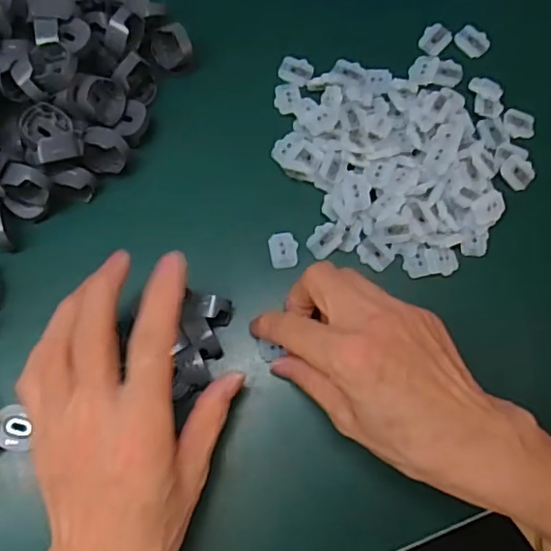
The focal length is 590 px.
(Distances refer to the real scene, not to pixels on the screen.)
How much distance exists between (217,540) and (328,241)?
0.189 meters

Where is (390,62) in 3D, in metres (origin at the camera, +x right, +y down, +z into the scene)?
(0.076, -0.142, 0.402)

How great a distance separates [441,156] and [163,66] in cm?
18.6

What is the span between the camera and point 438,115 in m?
0.379

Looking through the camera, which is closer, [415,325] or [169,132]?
[415,325]

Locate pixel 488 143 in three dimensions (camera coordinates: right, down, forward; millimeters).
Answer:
(137, -85, 387)

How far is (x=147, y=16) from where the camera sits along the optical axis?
379 mm

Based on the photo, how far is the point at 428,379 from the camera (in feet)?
0.953

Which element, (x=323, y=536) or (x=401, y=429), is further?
(x=323, y=536)

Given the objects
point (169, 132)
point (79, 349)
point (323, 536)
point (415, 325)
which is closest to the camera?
point (79, 349)

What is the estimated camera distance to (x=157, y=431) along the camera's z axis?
0.262 meters

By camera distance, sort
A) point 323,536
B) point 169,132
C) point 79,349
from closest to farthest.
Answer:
point 79,349
point 323,536
point 169,132

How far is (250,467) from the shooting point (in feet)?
1.155

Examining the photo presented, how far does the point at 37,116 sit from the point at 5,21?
68 mm

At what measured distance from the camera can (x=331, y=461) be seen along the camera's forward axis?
353 mm

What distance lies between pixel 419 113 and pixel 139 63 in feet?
0.580

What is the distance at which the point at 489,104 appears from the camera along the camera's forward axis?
0.392 m

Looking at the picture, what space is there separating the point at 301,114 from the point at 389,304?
0.147 metres

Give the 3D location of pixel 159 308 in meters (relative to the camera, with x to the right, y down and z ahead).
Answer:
(-0.053, 0.015, 0.272)

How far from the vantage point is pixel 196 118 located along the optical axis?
39.6 centimetres

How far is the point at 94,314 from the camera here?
27.8cm

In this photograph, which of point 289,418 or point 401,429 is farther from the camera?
point 289,418

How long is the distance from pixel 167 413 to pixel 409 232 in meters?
0.181
